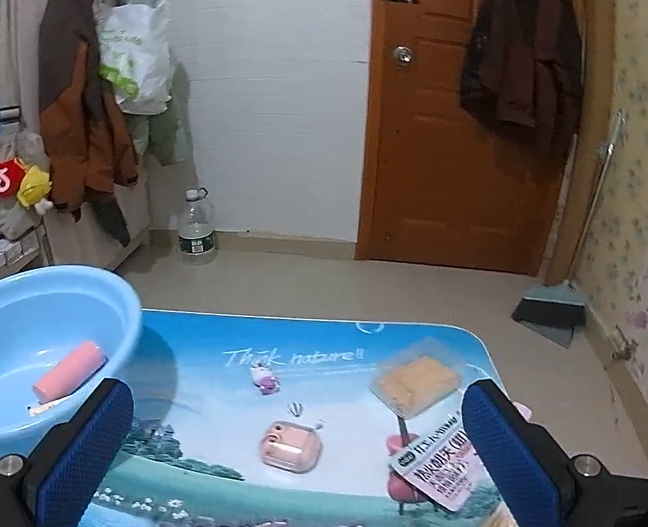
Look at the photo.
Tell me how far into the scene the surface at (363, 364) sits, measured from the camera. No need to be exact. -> 431 mm
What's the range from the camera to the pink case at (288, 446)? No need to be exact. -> 295 mm
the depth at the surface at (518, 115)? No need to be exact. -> 1222 mm
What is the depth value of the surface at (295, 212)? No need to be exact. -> 1756 mm
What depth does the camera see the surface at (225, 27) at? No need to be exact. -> 1363 mm
